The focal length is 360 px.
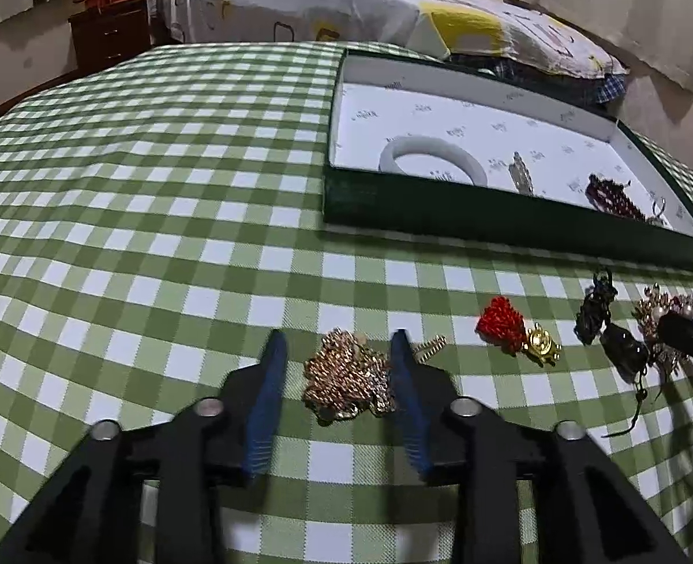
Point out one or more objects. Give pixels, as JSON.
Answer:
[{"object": "crumpled gold chain", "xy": [345, 378]}]

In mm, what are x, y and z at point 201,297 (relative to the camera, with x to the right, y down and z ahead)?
(-62, 7, 143)

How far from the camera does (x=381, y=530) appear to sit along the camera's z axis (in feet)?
0.313

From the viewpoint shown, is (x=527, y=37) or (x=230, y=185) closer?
(x=230, y=185)

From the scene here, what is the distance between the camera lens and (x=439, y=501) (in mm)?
103

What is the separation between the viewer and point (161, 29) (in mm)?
1541

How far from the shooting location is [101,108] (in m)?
0.250

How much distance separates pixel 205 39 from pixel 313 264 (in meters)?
1.399

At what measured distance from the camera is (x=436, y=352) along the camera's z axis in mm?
140

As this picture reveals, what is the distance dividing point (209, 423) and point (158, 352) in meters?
0.068

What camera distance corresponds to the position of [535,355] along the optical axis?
0.139 meters

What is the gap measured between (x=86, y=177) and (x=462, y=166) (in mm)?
257

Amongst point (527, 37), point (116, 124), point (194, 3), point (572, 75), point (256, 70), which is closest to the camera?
point (116, 124)

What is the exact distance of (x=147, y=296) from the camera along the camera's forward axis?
0.139 meters

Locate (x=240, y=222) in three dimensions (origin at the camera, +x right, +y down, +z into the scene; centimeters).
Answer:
(-5.4, -3.0, 17.3)

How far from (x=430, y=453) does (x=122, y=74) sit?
1.516 ft

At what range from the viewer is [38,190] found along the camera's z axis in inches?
6.80

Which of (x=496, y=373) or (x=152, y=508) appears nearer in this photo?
(x=152, y=508)
